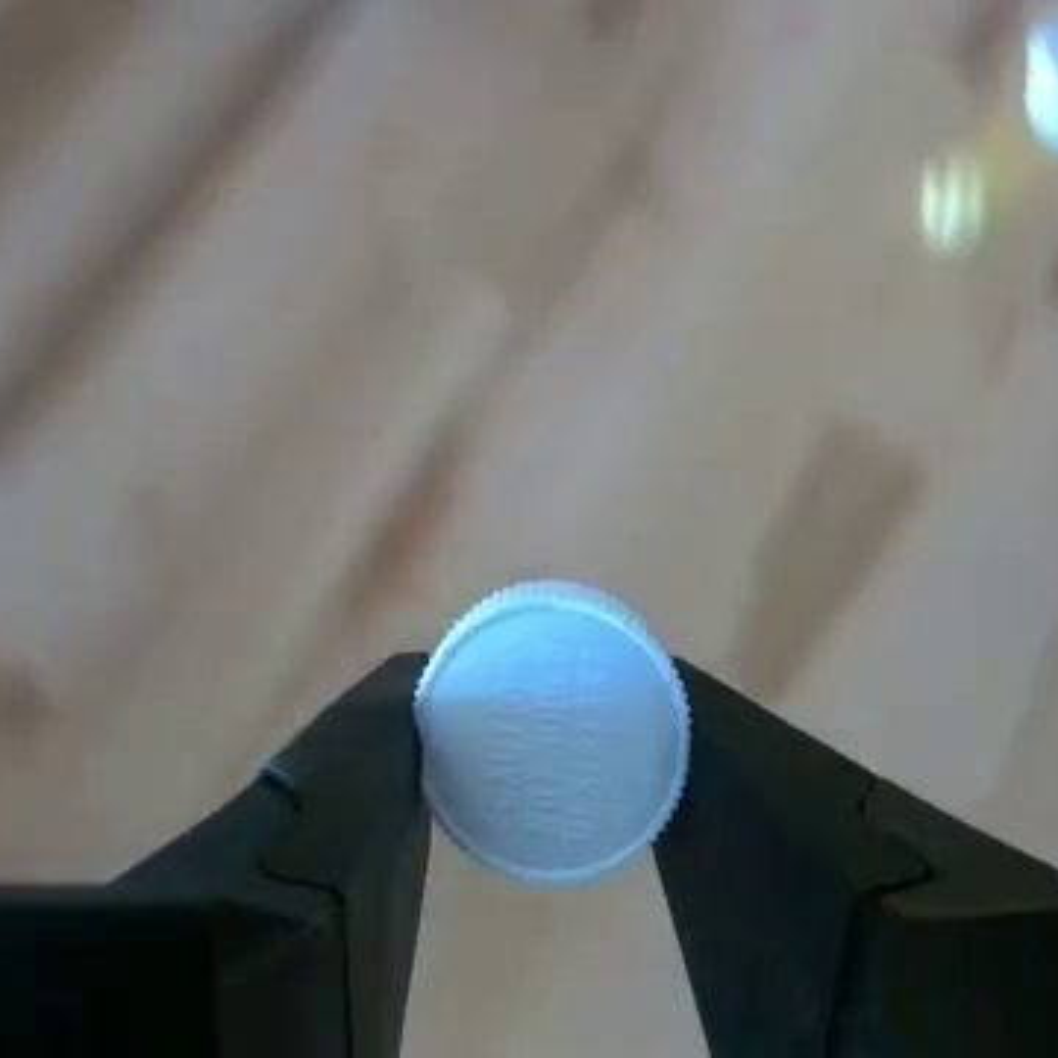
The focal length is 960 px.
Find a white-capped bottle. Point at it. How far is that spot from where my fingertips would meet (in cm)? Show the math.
Where the fingertips would meet: at (554, 703), depth: about 11.0 cm
White-capped bottle: at (551, 733), depth: about 8.8 cm
Ahead = object depth - fingertip depth = 8.8 - 11.0 = -2.2 cm
Right of the fingertips: about -0.2 cm
Down from the fingertips: about -0.1 cm
Total distance = sqrt(ahead^2 + right^2 + down^2) = sqrt((-2.2)^2 + (-0.2)^2 + (-0.1)^2) = 2.2 cm
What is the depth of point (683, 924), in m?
0.091
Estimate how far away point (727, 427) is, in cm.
26.9
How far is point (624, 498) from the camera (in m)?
0.261
